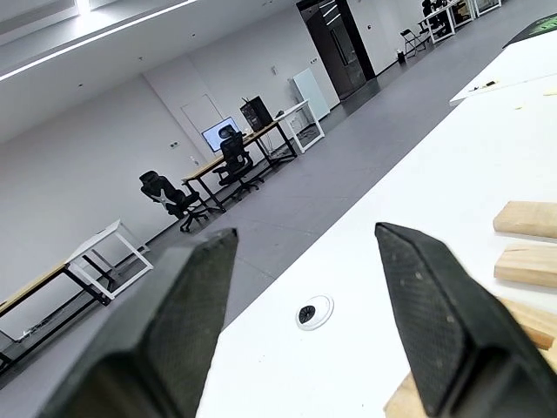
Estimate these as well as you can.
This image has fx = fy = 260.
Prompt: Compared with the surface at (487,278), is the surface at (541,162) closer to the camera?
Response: no

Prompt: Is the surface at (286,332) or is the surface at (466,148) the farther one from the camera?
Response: the surface at (466,148)

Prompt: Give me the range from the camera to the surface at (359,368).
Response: approximately 0.258 m

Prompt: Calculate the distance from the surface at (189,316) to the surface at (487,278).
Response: approximately 0.305 m

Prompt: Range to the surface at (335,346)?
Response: approximately 0.292 m

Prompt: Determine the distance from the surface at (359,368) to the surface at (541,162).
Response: approximately 0.376 m

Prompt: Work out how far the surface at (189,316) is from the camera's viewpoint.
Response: approximately 0.065 m

